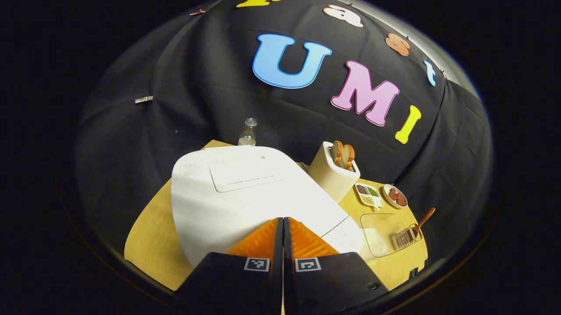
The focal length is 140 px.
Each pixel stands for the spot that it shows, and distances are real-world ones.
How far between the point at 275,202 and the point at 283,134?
0.479 m

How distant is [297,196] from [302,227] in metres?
0.078

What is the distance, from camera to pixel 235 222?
14.2cm

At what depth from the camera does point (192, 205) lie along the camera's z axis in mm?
142

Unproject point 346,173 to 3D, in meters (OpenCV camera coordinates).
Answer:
(0.185, 0.044, 0.365)

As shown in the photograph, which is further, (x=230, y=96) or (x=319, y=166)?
(x=230, y=96)

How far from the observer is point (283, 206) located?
18.0 centimetres

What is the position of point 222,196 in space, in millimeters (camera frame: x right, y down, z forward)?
(-78, 55, 169)

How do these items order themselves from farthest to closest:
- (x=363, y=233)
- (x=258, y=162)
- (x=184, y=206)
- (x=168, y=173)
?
(x=168, y=173)
(x=363, y=233)
(x=258, y=162)
(x=184, y=206)

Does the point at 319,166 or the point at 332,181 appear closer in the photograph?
the point at 332,181

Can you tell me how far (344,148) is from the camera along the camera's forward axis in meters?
0.427

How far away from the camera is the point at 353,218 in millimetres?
417

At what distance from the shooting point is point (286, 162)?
0.892 feet

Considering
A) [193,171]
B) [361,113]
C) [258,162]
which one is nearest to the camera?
[193,171]

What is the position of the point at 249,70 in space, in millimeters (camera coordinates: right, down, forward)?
(-131, -419, 451)

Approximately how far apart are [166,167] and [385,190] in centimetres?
125.9

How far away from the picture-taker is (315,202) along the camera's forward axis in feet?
0.648

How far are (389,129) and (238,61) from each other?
826mm

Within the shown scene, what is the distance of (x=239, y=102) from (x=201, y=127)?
0.229 metres

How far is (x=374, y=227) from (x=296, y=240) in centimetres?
49.4

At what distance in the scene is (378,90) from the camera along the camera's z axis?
0.472 metres

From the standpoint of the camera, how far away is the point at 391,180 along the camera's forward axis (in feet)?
2.522

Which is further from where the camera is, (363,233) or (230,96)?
(230,96)
